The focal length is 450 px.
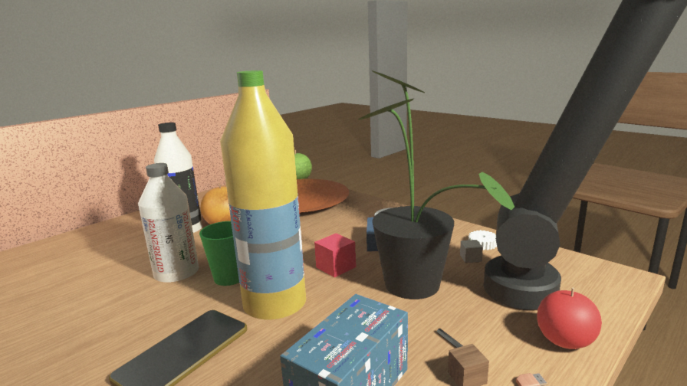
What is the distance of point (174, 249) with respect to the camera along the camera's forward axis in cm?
67.7

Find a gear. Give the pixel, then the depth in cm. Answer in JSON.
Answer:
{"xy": [484, 239], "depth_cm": 75.2}

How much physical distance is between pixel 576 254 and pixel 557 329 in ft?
0.88

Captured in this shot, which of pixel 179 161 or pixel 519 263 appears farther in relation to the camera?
pixel 179 161

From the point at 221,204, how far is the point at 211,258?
0.658 ft

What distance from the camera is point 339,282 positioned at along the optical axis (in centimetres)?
67.0

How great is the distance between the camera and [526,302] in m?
0.58

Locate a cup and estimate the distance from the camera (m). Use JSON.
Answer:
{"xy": [221, 252], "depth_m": 0.647}

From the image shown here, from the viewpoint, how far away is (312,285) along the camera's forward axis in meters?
0.67

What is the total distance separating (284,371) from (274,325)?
0.538 ft

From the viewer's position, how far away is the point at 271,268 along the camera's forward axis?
1.852ft

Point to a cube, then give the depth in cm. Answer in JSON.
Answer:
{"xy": [468, 366], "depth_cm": 45.2}

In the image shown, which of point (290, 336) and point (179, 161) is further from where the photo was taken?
point (179, 161)

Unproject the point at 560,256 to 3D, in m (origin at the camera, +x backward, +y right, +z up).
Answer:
(-0.714, 0.344, -0.101)

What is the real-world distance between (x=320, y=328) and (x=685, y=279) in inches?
81.98

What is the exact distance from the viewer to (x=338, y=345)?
1.380 ft

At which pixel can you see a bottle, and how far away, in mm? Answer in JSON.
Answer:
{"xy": [263, 203], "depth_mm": 535}

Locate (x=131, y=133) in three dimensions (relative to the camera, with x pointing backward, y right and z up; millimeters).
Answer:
(-960, -451, 127)

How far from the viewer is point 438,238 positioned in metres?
0.58

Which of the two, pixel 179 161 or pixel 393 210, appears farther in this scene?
pixel 179 161

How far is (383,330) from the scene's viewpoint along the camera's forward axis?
17.29 inches
